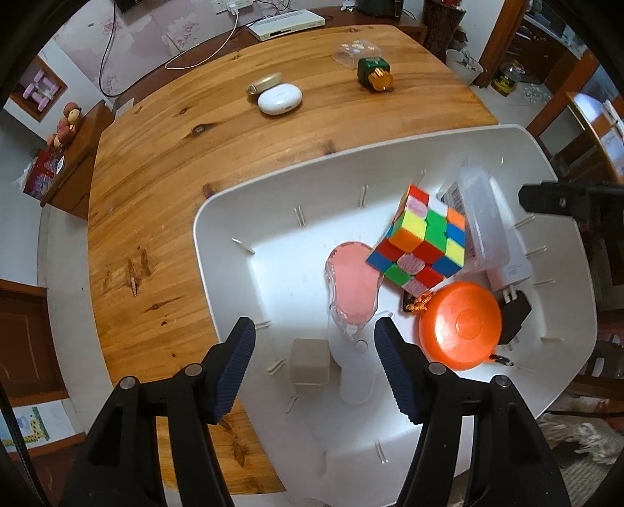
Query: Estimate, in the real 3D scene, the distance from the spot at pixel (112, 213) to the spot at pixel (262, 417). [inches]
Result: The spot at pixel (112, 213) and the spot at pixel (262, 417) sit about 12.6 in from each other.
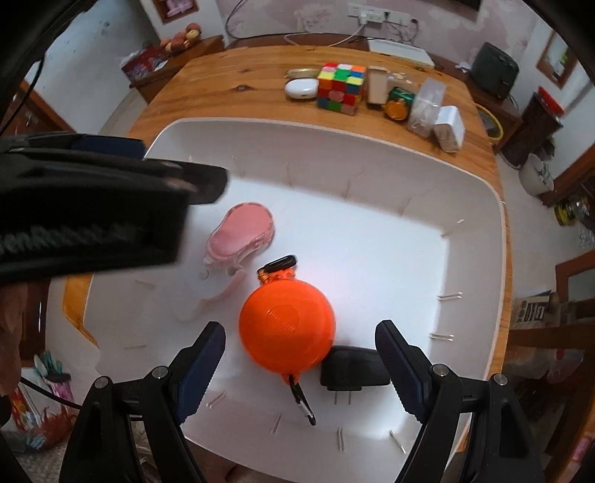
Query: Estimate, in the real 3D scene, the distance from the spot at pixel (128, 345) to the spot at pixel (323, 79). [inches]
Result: The spot at pixel (128, 345) and the spot at pixel (323, 79) sit about 14.5 in from each other.
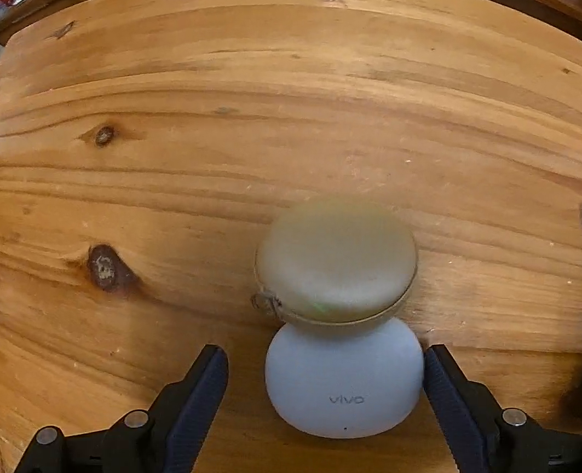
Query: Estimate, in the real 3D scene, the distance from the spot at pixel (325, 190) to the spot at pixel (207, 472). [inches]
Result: The spot at pixel (325, 190) and the spot at pixel (207, 472) sit about 5.0 in from each other.
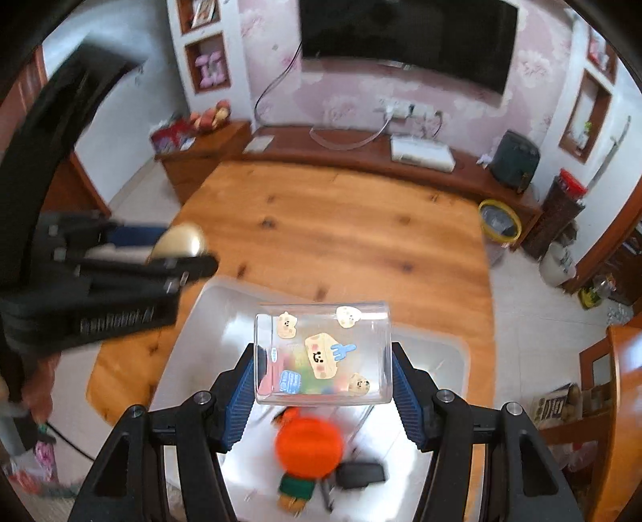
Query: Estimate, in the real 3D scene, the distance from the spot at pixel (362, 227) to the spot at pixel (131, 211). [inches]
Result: The spot at pixel (362, 227) and the spot at pixel (131, 211) sit about 79.8 in from each other.
